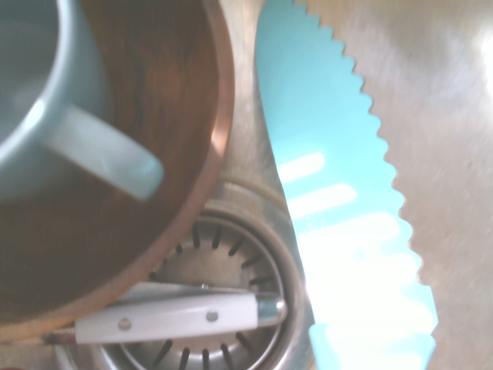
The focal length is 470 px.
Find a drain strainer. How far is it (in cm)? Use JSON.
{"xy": [232, 270], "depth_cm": 22.5}
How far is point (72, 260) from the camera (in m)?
0.186
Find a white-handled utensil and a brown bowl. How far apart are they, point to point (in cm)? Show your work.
White-handled utensil: at (170, 316), depth ~ 19.2 cm
Brown bowl: at (155, 139), depth ~ 19.9 cm
Offset across the image ~ 7.4 cm
Depth offset = 19.9 - 19.2 = 0.7 cm
Total distance = sqrt(offset across the image**2 + depth offset**2) = sqrt(7.4**2 + 0.7**2) = 7.4 cm
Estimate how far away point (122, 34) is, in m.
0.200
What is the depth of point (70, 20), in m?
0.121
